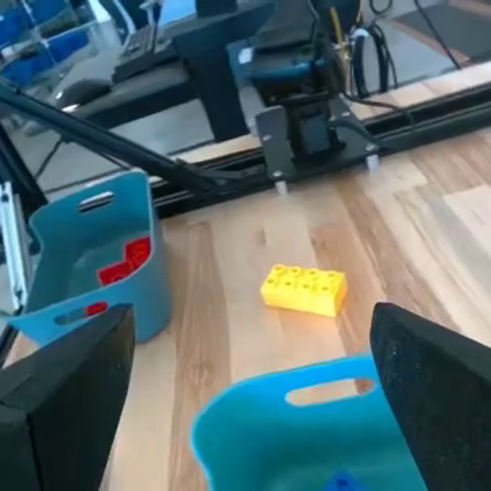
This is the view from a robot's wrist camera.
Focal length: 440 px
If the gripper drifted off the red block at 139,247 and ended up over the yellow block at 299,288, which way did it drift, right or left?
Right
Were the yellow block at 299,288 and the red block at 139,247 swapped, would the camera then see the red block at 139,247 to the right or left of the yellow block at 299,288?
Right
